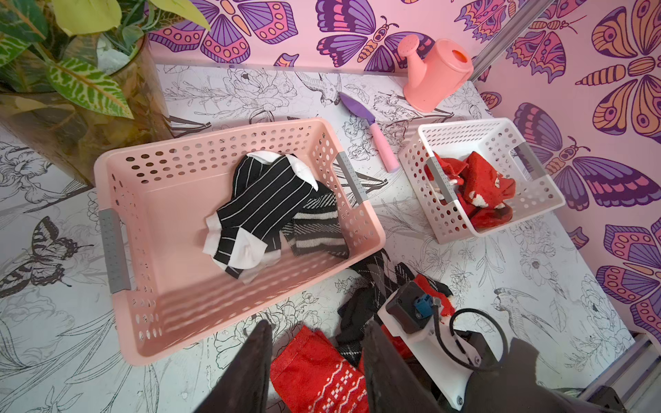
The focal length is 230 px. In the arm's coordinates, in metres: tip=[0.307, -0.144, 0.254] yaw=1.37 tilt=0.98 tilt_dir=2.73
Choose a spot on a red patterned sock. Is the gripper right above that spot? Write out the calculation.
Red patterned sock: at (317, 383)
Spot straight below the gripper: (265, 332)
Error right in the image ≈ 0.062 m
Error up in the image ≈ -0.050 m
Image right, in the arm's axes = (cos(yaw), sin(yaw)) = (cos(1.37), sin(1.37)) = (0.199, 0.980)
Image up, in the arm's axes = (-sin(yaw), cos(yaw)) = (-0.980, 0.199)
Move = error right × image right + error up × image up = 0.062 × (0.199, 0.980) + (-0.050) × (-0.980, 0.199) = (0.061, 0.051) m
New position = tip + move = (0.307, -0.144) + (0.061, 0.051) = (0.368, -0.093) m
Length of the move = √(0.061² + 0.051²) = 0.080 m
Lined up (within 0.02 m)? 0.080 ≥ 0.02, so no
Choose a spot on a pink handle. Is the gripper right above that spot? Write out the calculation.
Pink handle: at (389, 158)
Spot straight below the gripper: (265, 332)
Error right in the image ≈ 0.210 m
Error up in the image ≈ 0.285 m
Image right, in the arm's axes = (cos(yaw), sin(yaw)) = (cos(1.37), sin(1.37)) = (0.199, 0.980)
Image up, in the arm's axes = (-sin(yaw), cos(yaw)) = (-0.980, 0.199)
Move = error right × image right + error up × image up = 0.210 × (0.199, 0.980) + 0.285 × (-0.980, 0.199) = (-0.238, 0.263) m
New position = tip + move = (0.307, -0.144) + (-0.238, 0.263) = (0.069, 0.119) m
Length of the move = √((-0.238)² + 0.263²) = 0.355 m
Lined up (within 0.02 m)? 0.355 ≥ 0.02, so no
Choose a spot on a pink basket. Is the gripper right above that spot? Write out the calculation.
Pink basket: at (164, 184)
Spot straight below the gripper: (265, 332)
Error right in the image ≈ -0.159 m
Error up in the image ≈ 0.176 m
Image right, in the arm's axes = (cos(yaw), sin(yaw)) = (cos(1.37), sin(1.37)) = (0.199, 0.980)
Image up, in the arm's axes = (-sin(yaw), cos(yaw)) = (-0.980, 0.199)
Move = error right × image right + error up × image up = -0.159 × (0.199, 0.980) + 0.176 × (-0.980, 0.199) = (-0.204, -0.121) m
New position = tip + move = (0.307, -0.144) + (-0.204, -0.121) = (0.103, -0.265) m
Length of the move = √((-0.204)² + (-0.121)²) = 0.237 m
Lined up (within 0.02 m)? 0.237 ≥ 0.02, so no
